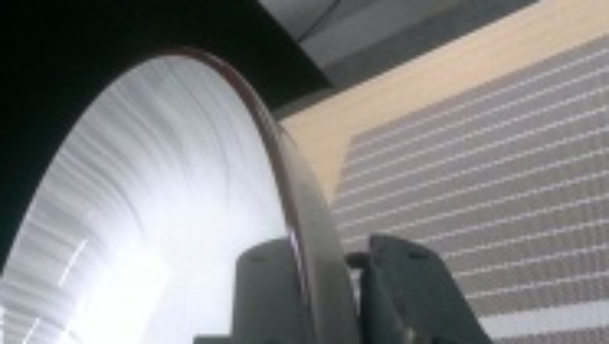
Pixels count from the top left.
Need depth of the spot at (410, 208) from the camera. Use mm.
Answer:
390
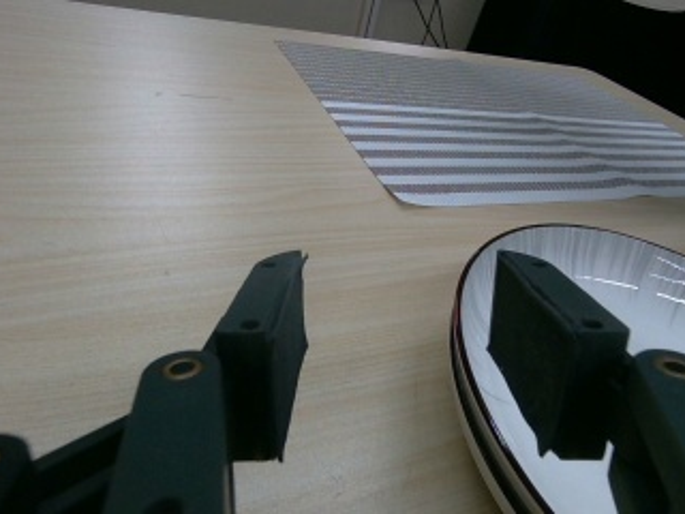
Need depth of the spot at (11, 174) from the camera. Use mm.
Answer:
233
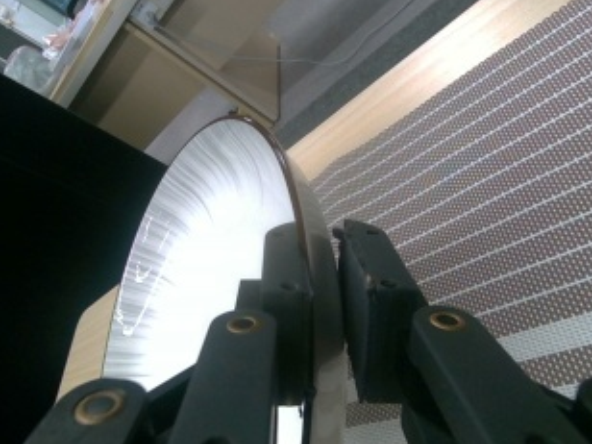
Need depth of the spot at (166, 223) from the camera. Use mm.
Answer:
223
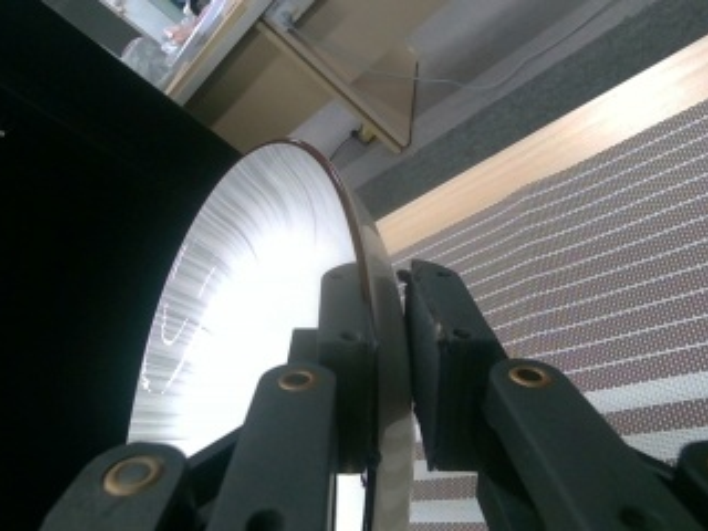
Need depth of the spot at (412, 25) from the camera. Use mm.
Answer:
1480
